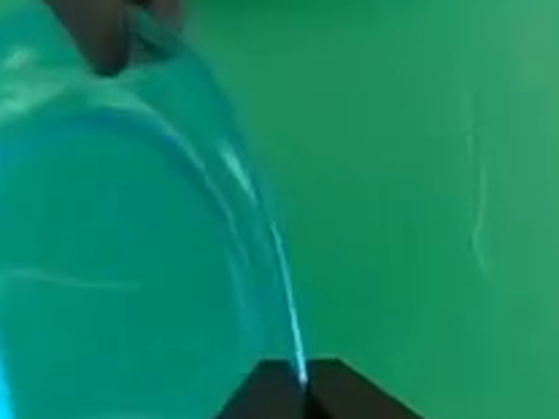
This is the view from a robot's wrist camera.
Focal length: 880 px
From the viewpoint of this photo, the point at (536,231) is 25.0 centimeters away.
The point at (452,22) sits 29.1 centimeters from the camera.
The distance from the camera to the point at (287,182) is 27.1 centimeters.
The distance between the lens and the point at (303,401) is 9.2 centimeters.
